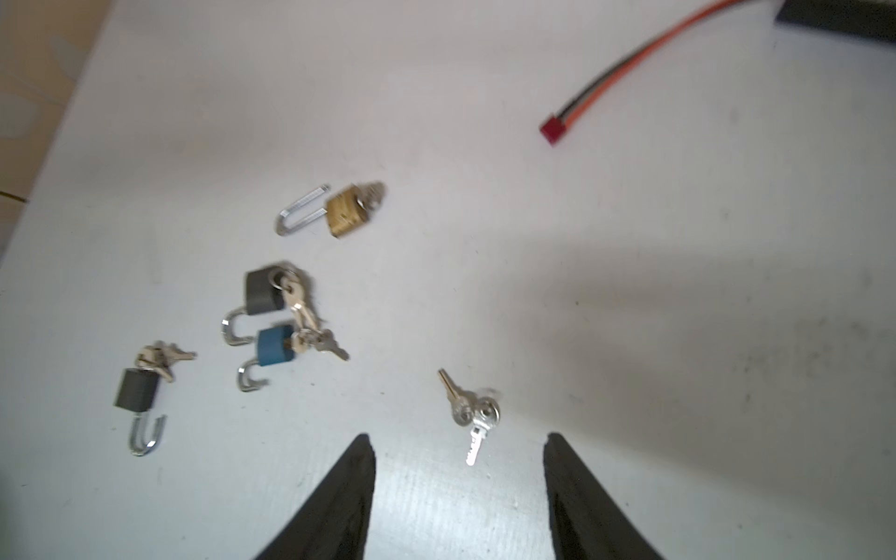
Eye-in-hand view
<question>which way to nudge the arm for the blue padlock at pixel <275, 351>, left or right</question>
<answer>Left</answer>
<question>which way to nudge the arm for the small brass padlock at pixel <350, 206>, left or right</question>
<answer>Left</answer>
<question>which way to nudge the arm for the silver key at pixel <486, 415>, left or right</question>
<answer>Right</answer>
<question>The blue padlock at pixel <275, 351> — how far ahead of the fingertips along the approach axis? [inches]</question>
<answer>Approximately 4.4 inches</answer>
<question>by how far is the small brass padlock at pixel <350, 206> above or below the gripper axis in the wrist cam image
[inches]</question>
<answer>1.0 inches up</answer>
<question>find the forward offset of the silver key at pixel <486, 415> from the fingertips along the gripper's axis
[inches]</question>
<answer>Approximately 2.3 inches</answer>
